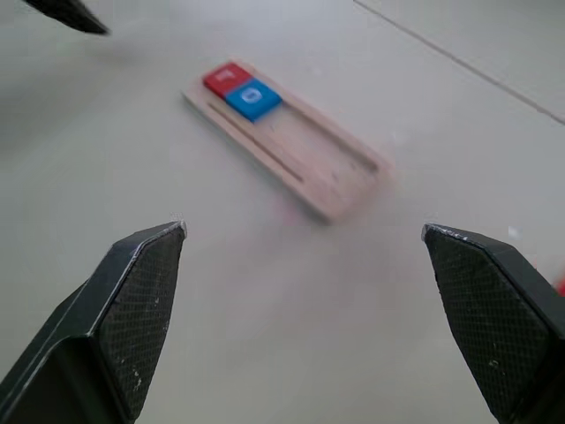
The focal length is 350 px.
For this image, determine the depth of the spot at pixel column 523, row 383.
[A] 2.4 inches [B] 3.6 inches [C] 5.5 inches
[A] 2.4 inches
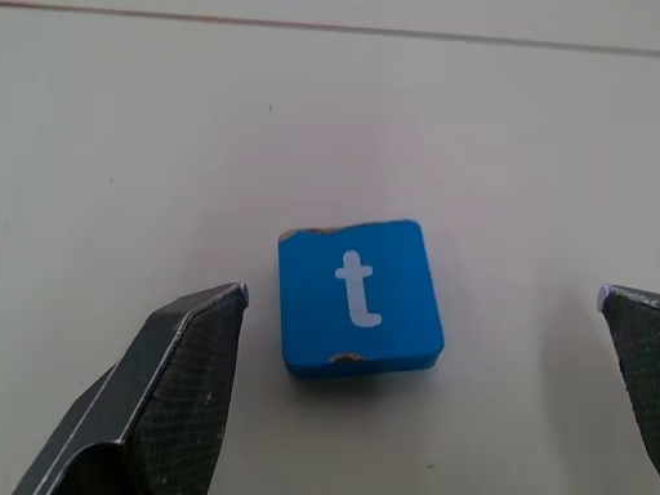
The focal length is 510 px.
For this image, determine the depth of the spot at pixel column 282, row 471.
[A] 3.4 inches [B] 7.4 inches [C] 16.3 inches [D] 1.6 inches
[A] 3.4 inches
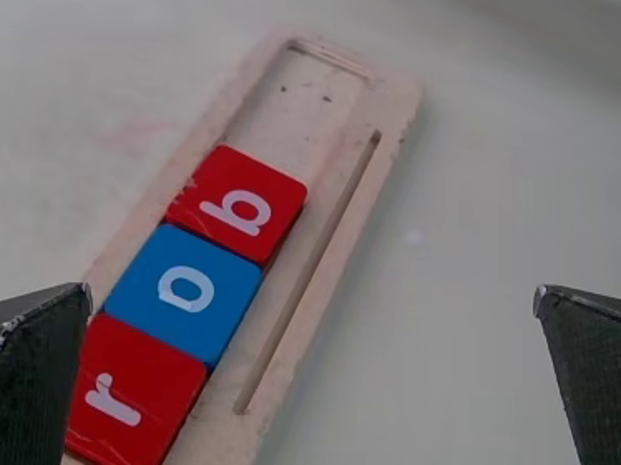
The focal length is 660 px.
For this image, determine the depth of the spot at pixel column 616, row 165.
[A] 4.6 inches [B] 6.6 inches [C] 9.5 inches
[C] 9.5 inches
